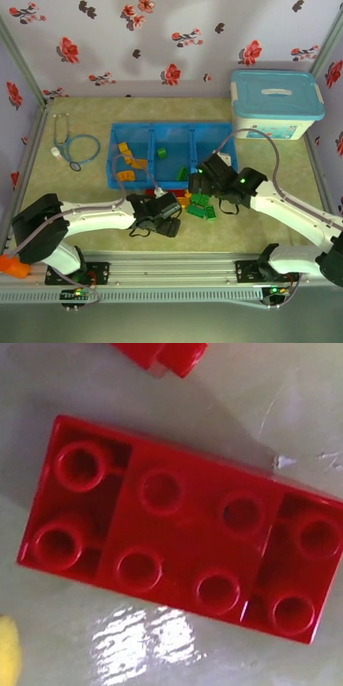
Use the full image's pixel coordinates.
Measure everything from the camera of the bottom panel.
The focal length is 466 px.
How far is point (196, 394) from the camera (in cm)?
11.0
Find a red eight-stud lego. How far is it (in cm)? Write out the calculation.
Location: (187, 528)
Endpoints: (38, 488), (335, 571)
Span in the image = √((335 − 38)² + (571 − 488)²) = 308 px
Actual span ≈ 6.3 cm
Depth = focal length × actual span / span in the image = 466 × 6.3 / 308 = 9.5 cm
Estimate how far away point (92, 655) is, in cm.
11.6
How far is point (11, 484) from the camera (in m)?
0.110
